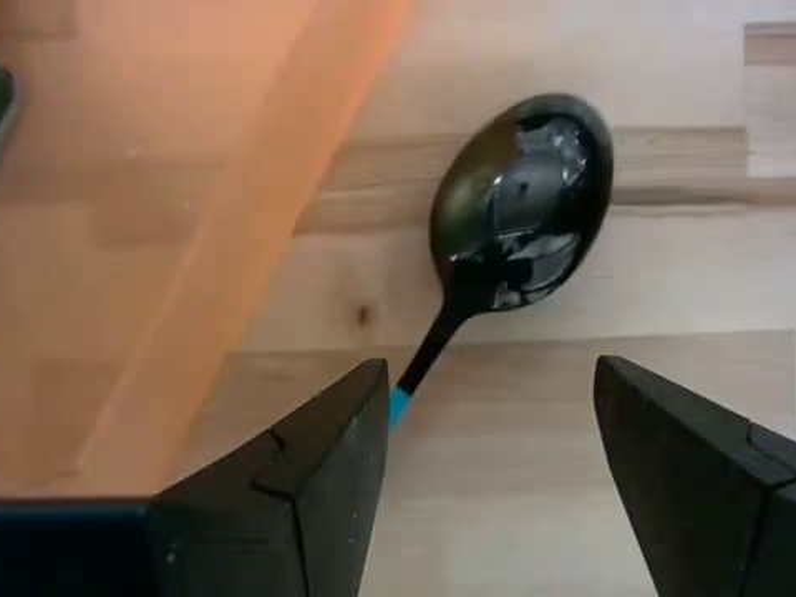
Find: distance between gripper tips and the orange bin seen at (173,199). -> From the end effector fingertips to the orange bin seen at (173,199) it is 107 mm.
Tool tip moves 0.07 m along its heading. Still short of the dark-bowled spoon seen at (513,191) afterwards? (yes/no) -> no
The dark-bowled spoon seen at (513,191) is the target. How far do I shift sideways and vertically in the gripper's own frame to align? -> The alignment correction needed for the dark-bowled spoon seen at (513,191) in the end effector's frame is 4 mm right and 33 mm up.
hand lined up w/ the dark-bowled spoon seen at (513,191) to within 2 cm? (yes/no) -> no
